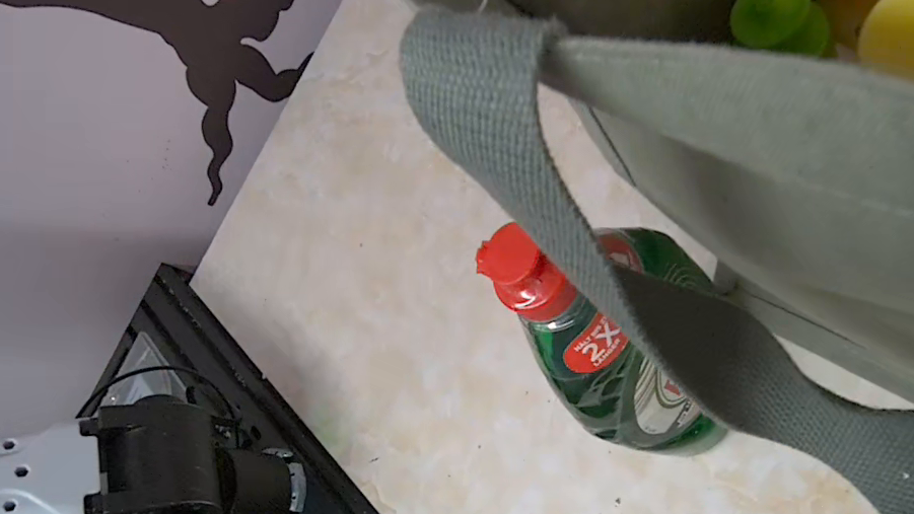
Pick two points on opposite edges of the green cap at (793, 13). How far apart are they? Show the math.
Actual span: about 2.9 cm
Opposite edges: (733, 6), (827, 18)
Span in pixels = sqrt((827 - 733)^2 + (18 - 6)^2) = 95 px
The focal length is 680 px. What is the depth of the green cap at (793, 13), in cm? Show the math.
Distance from the camera = focal length * actual span / span in pixels = 680 * 2.9 / 95 = 20.8 cm
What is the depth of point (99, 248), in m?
0.67
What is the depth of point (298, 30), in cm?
68.9
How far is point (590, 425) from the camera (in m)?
0.30
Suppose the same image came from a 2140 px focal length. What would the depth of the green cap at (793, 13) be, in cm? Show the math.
Distance from the camera = focal length * actual span / span in pixels = 2140 * 2.9 / 95 = 65.3 cm
